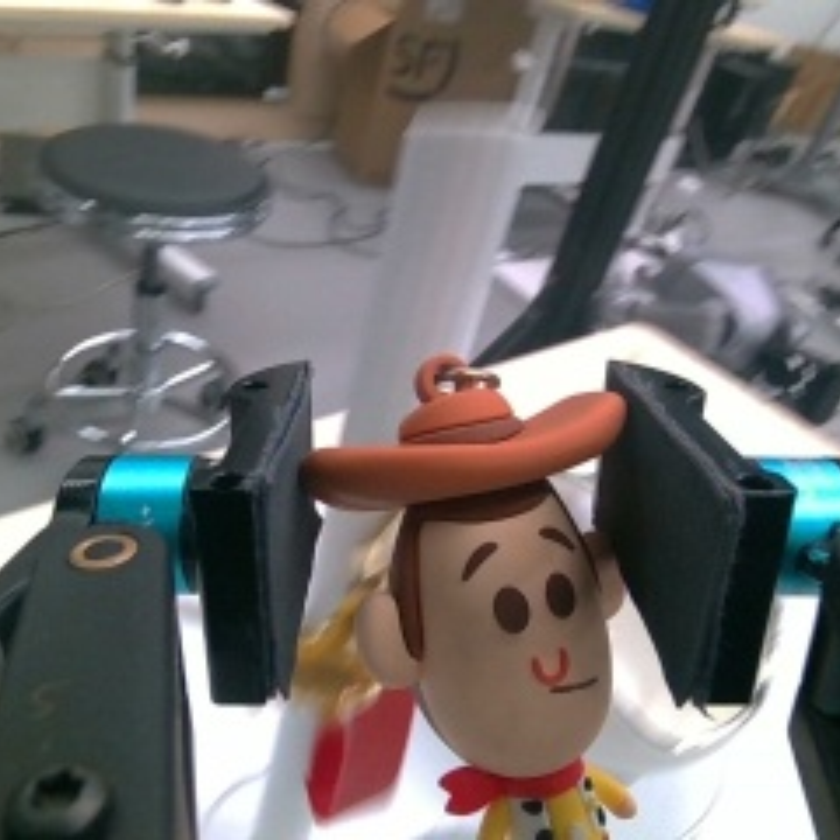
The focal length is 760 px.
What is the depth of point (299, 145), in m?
2.697
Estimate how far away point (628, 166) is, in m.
1.213
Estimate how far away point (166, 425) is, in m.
1.327
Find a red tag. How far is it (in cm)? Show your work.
Location: (362, 743)
Opposite edges: (309, 785), (408, 727)
Size in pixels = √((408 − 309)² + (785 − 727)²) = 115 px
Actual size ≈ 2.6 cm
Depth = focal length × actual size ÷ size in pixels = 760 × 2.6 ÷ 115 = 17.2 cm
